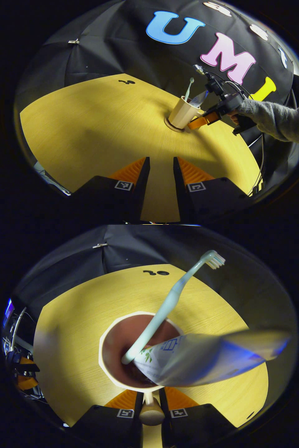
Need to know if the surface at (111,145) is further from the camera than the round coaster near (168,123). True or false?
false
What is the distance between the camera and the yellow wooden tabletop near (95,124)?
22.8 cm
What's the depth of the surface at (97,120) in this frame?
24.1 cm
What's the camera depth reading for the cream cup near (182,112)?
30.3 cm
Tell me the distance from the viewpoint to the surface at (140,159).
13.2 cm
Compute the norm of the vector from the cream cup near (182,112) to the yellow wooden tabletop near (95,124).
25.6 cm
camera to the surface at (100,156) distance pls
16.3 cm
